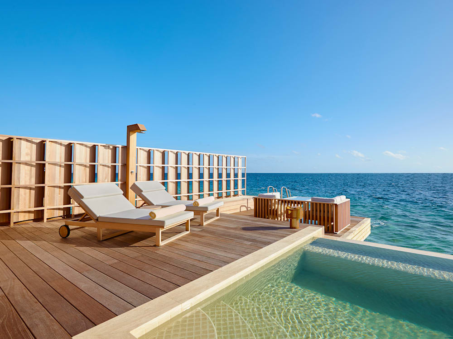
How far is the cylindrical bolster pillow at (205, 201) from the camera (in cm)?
438.3
